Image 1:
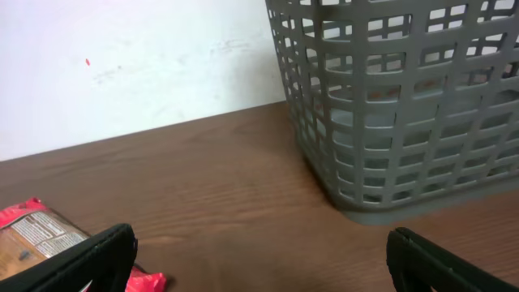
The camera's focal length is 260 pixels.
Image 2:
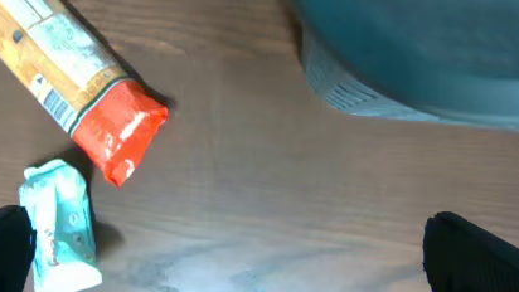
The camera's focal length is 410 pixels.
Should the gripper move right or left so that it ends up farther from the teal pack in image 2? right
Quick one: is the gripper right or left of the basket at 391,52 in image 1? left
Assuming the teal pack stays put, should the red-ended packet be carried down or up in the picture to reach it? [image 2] down
